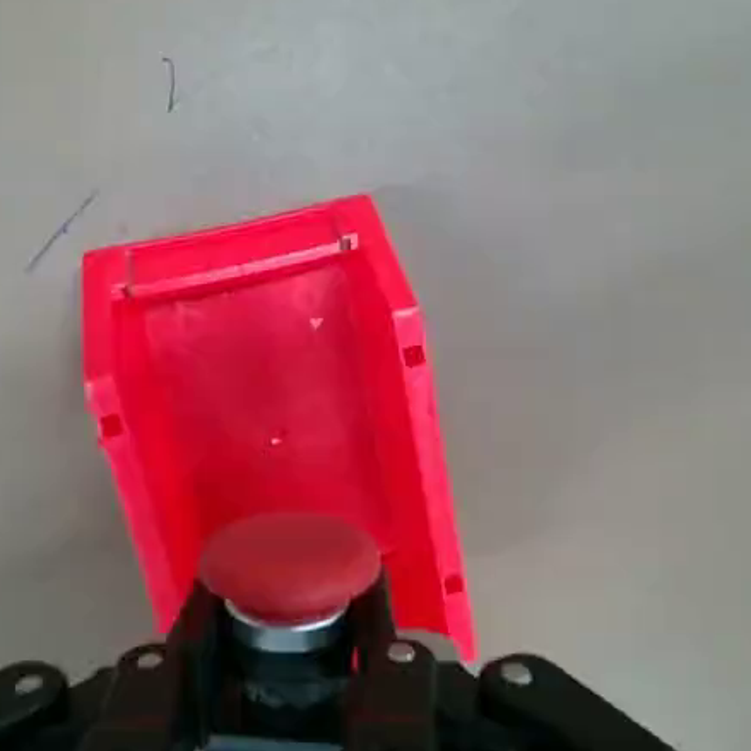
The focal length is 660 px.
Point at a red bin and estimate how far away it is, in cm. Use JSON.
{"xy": [271, 394], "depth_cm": 27.4}
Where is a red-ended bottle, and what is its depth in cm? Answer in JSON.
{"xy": [291, 570], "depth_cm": 13.1}
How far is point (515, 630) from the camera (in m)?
0.325
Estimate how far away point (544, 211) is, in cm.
28.4
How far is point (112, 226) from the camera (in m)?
0.265
